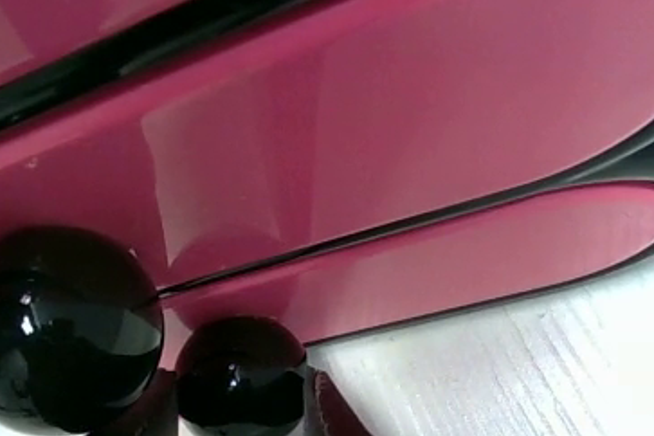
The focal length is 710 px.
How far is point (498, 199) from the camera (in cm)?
11.2
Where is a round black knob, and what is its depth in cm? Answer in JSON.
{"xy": [53, 325], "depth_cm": 9.3}
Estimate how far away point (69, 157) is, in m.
0.087
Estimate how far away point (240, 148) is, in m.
0.089
